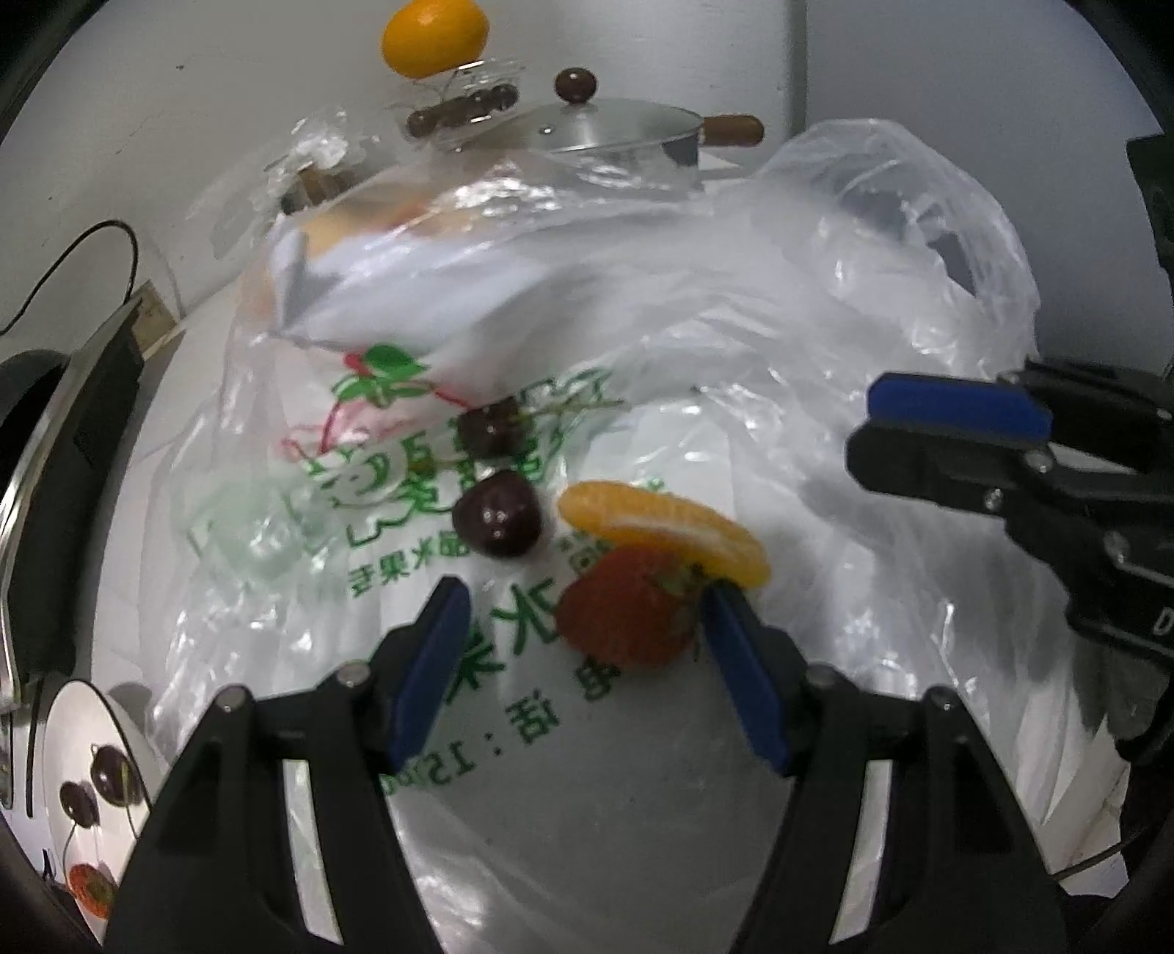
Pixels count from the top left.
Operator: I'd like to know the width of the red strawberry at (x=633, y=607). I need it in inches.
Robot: 1.4 in
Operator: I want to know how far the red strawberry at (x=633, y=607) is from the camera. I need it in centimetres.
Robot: 10.1 cm
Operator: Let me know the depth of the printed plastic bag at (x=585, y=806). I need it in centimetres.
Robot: 9.6 cm
